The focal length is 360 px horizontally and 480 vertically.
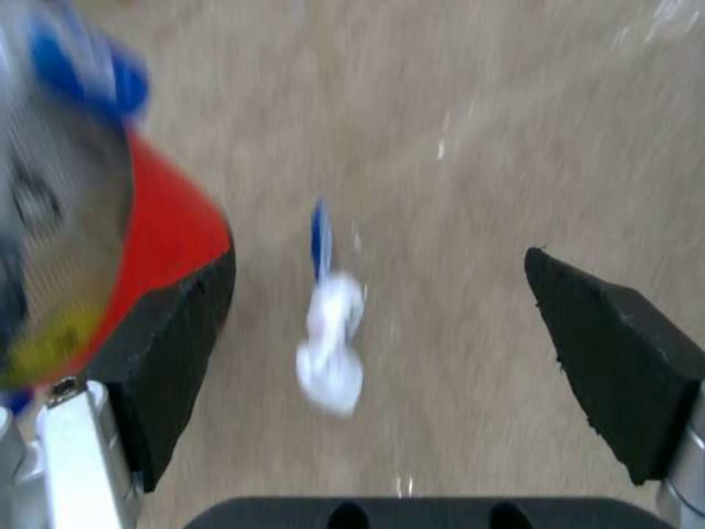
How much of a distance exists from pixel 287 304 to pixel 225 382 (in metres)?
0.116

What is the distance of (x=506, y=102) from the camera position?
18.43 inches

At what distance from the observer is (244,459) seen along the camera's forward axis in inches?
17.17

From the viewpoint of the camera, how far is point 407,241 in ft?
1.487

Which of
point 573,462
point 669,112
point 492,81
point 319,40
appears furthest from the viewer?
point 319,40

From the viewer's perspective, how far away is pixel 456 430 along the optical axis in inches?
14.14

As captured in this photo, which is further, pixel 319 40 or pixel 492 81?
pixel 319 40

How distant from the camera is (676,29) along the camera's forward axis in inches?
16.37

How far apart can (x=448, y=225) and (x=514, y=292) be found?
9.9 centimetres

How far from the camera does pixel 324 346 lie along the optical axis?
38.6cm

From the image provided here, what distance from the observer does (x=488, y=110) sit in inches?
18.66

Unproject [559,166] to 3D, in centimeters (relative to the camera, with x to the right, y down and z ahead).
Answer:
(24.0, -8.8, 41.2)

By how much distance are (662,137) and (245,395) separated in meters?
0.531

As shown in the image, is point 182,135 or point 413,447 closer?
point 413,447

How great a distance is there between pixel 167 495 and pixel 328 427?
23.0 cm

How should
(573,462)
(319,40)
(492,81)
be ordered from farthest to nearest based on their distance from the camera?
1. (319,40)
2. (492,81)
3. (573,462)

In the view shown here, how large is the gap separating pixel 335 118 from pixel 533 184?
0.308m

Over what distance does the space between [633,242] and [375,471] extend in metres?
0.313

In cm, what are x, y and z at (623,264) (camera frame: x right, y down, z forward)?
(26.9, -0.2, 35.3)

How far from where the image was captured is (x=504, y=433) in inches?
13.49

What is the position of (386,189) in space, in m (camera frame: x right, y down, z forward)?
(0.047, -0.081, 0.493)

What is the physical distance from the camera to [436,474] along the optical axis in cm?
35.2

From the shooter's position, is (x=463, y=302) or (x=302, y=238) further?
(x=302, y=238)
